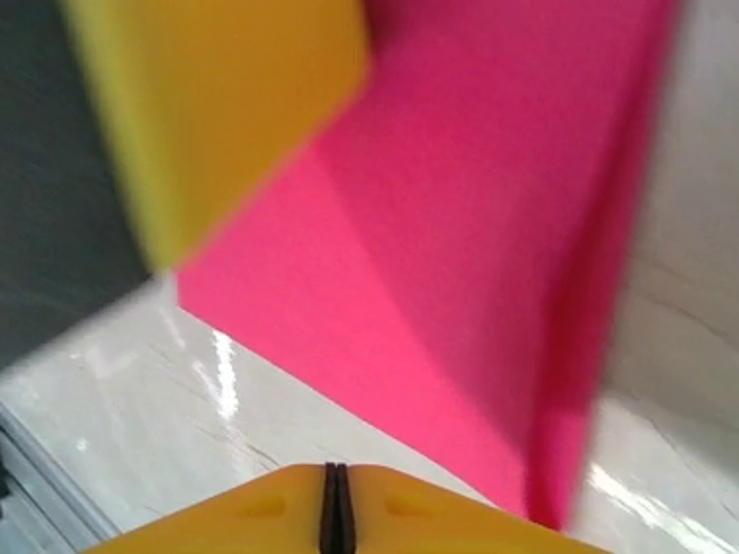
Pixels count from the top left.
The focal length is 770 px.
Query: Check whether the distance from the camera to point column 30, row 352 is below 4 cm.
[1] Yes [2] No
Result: [2] No
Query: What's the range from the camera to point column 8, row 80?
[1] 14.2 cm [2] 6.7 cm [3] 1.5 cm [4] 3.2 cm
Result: [2] 6.7 cm
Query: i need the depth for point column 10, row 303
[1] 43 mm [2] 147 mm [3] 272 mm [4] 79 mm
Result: [4] 79 mm
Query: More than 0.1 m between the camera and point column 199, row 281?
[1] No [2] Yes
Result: [2] Yes
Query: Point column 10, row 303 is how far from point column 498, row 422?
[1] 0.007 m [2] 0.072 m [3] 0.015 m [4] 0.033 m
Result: [2] 0.072 m
